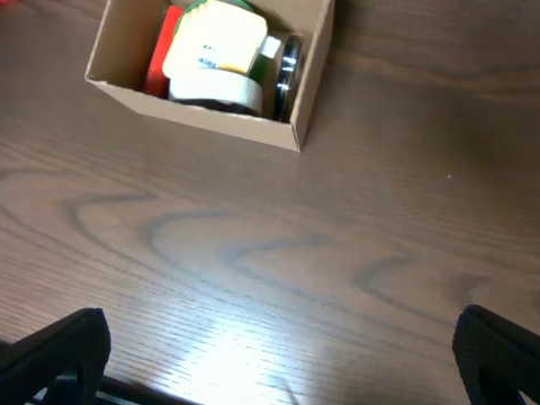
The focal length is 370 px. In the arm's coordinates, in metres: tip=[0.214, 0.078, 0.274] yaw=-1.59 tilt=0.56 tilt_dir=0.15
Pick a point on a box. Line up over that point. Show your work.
Box: pixel (133, 17)
Where the gripper would land: (308, 269)
Error right in the image: about -0.167 m
Error up in the image: about 0.239 m
Image right, in the arm's axes = (cos(yaw), sin(yaw)) = (cos(-1.59), sin(-1.59)) = (-0.019, -1.000)
Image up, in the arm's axes = (-sin(yaw), cos(yaw)) = (1.000, -0.019)
Move = error right * image right + error up * image up = -0.167 * (-0.019, -1.000) + 0.239 * (1.000, -0.019) = (0.242, 0.162) m
New position = tip + move = (0.214, 0.078) + (0.242, 0.162) = (0.456, 0.240) m
Distance to move = sqrt(0.242^2 + 0.162^2) = 0.291 m
Lined up to begin with (within 0.02 m)? 0.291 >= 0.02, so no
